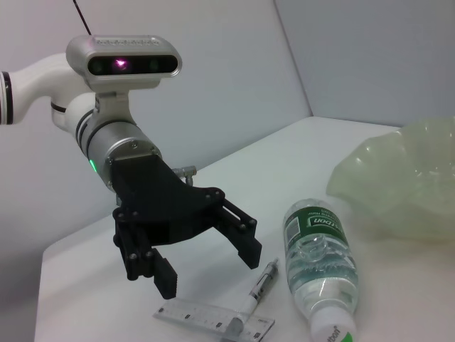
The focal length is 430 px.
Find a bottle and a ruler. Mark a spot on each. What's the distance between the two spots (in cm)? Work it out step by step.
Bottle: pixel (320, 263), depth: about 35.6 cm
Ruler: pixel (212, 320), depth: about 41.1 cm
Difference in the image plane: about 11.3 cm
Depth difference = 41.1 - 35.6 = 5.5 cm
Distance = sqrt(difference in the image plane^2 + depth difference^2) = sqrt(11.3^2 + 5.5^2) = 12.6 cm
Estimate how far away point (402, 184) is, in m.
0.506
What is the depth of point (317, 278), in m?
0.345
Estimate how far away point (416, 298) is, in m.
0.350
